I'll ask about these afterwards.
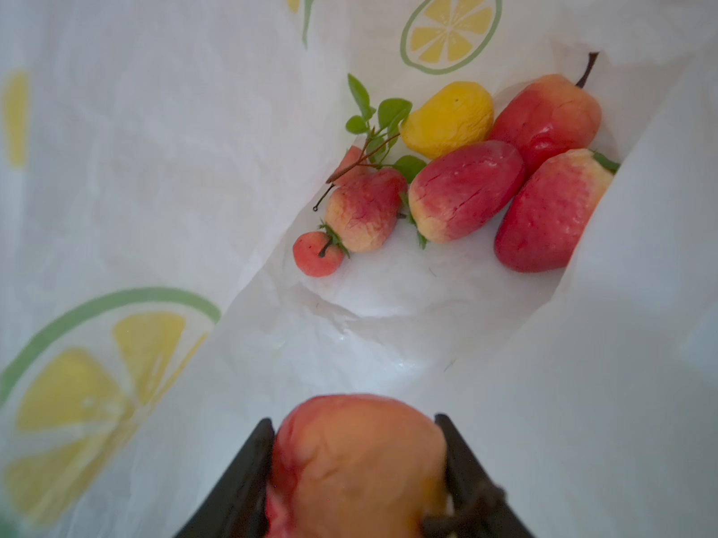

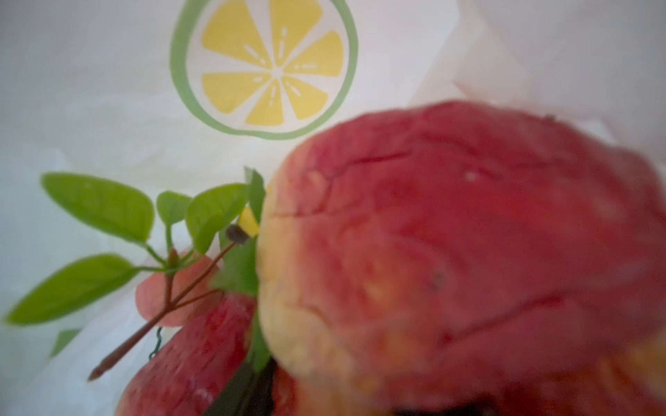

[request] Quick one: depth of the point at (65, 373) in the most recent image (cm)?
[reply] 17.2
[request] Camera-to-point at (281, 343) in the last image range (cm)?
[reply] 7.3
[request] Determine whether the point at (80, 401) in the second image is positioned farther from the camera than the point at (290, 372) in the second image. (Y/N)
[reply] Y
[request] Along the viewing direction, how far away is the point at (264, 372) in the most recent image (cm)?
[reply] 6.5
